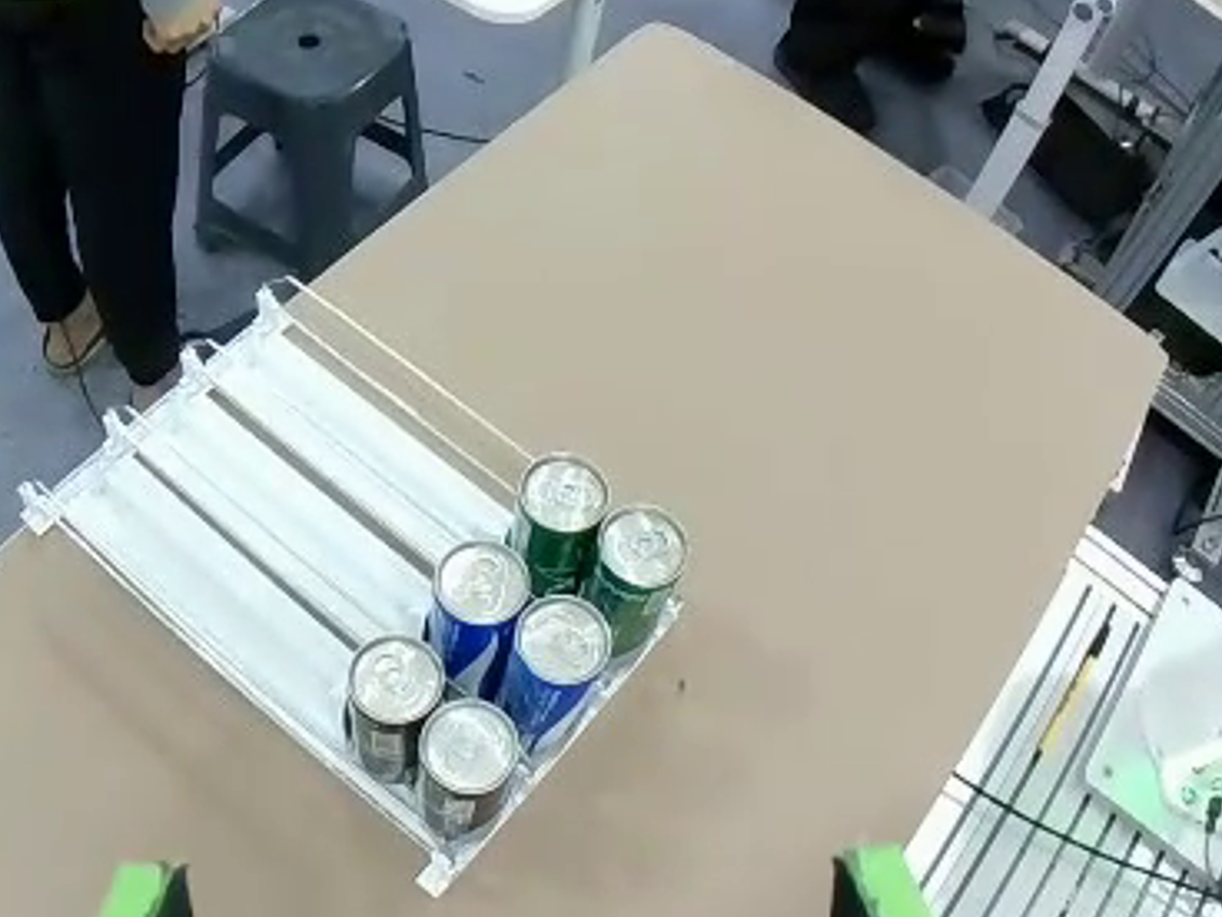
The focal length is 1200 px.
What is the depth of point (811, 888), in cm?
72.3
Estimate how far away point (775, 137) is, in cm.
105.5
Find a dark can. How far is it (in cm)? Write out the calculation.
Position in the image: (559, 493)
Endpoints: (517, 517), (597, 537)
Size in the image = √((597 − 517)² + (537 − 517)²) = 82 px
True size ≈ 4.7 cm
Distance from the camera = focal length × true size / size in the image = 1200 × 4.7 / 82 = 68.8 cm
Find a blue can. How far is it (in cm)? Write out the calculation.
Position in the image: (559, 646)
Endpoints: (513, 653), (588, 695)
Size in the image = √((588 − 513)² + (695 − 653)²) = 86 px
True size ≈ 4.7 cm
Distance from the camera = focal length × true size / size in the image = 1200 × 4.7 / 86 = 65.6 cm
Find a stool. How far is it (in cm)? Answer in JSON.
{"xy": [307, 71], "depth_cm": 168.9}
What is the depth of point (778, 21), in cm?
258.7
